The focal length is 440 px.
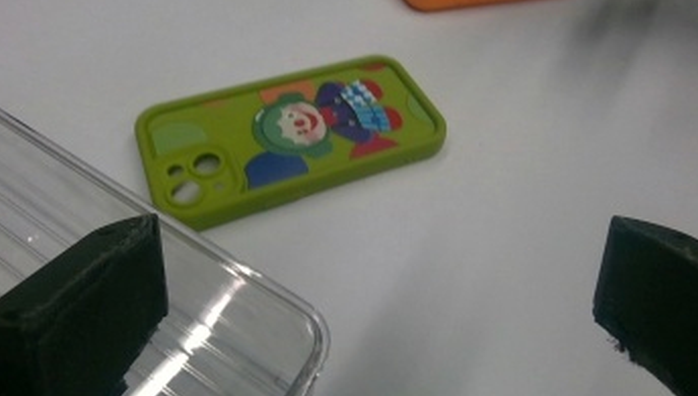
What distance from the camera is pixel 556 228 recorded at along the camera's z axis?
0.218m

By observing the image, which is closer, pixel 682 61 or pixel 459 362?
pixel 459 362

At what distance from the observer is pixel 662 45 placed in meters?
0.325

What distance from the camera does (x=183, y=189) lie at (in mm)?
196

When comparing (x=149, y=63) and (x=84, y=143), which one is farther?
(x=149, y=63)

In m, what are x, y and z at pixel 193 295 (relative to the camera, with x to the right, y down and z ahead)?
(-0.064, 0.040, 0.178)

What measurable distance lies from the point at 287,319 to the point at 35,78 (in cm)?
20.5

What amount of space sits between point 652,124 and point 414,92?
0.497 ft

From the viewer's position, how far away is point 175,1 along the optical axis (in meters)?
0.302

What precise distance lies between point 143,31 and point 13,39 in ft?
0.246

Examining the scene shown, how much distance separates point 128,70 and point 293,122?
111mm

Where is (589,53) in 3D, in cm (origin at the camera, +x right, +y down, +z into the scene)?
(16.8, -10.1, 31.0)

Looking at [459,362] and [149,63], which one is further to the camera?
[149,63]

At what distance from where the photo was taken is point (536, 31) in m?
0.320

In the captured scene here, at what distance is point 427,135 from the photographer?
231mm

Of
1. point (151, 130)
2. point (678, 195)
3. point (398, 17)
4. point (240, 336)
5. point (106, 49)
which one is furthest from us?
point (398, 17)

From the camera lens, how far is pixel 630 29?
0.334 metres

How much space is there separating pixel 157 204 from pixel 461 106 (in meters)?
0.177

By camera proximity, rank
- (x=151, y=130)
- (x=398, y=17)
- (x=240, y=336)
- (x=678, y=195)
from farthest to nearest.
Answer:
(x=398, y=17), (x=678, y=195), (x=151, y=130), (x=240, y=336)

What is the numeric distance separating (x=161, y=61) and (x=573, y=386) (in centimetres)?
27.0

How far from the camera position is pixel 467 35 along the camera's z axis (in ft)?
1.012

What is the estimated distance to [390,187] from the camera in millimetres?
222

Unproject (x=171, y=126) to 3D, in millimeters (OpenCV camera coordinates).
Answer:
(-89, -36, 218)
